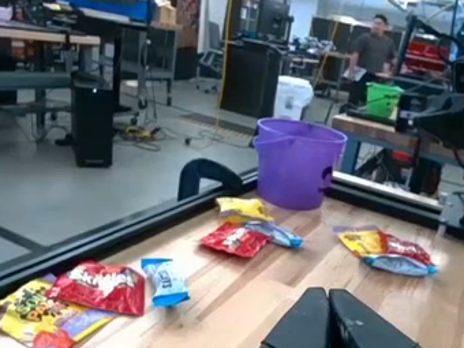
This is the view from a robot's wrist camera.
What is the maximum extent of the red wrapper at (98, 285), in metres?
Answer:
0.075 m
